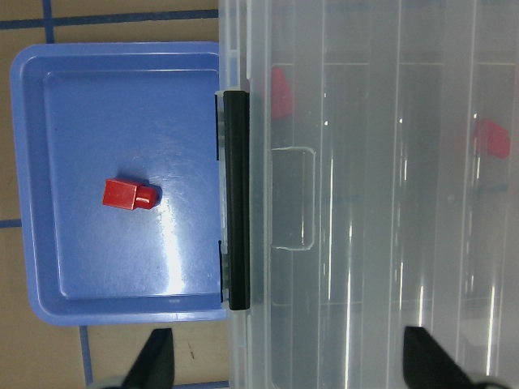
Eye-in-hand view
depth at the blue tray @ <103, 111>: 45.8cm.
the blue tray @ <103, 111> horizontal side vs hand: Left.
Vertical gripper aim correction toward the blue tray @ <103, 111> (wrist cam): Up.
